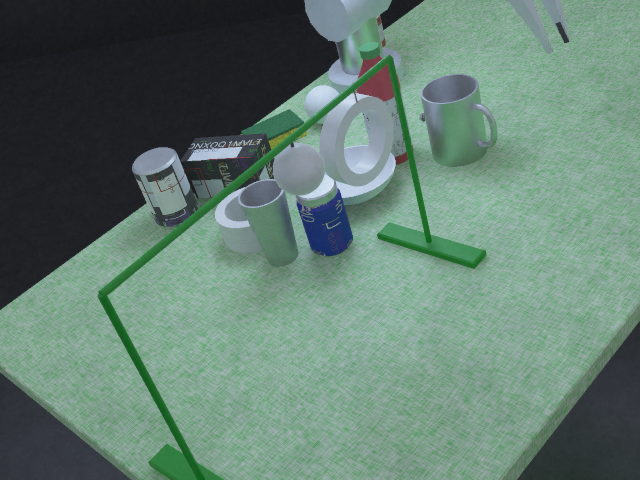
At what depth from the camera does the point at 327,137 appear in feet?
3.144

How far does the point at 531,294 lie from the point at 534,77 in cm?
54.2

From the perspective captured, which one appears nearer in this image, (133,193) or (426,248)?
(426,248)

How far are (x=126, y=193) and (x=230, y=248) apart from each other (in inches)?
76.82

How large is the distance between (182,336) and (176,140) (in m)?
2.305

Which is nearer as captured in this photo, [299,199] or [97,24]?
[299,199]

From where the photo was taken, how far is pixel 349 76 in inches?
60.58

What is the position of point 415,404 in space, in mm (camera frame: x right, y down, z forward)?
(107, 185, 949)

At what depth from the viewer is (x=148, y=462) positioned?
96.5 cm

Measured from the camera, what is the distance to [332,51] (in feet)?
11.938

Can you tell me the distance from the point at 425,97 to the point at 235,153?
1.017ft

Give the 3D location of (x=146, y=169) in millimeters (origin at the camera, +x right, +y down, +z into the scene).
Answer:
(-266, -108, 1296)

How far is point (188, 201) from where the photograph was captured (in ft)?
4.411

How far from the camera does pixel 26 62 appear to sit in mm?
4455

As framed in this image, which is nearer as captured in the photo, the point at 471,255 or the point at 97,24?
the point at 471,255

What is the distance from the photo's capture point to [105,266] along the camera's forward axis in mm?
1316

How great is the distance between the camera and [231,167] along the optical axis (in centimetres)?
134.1
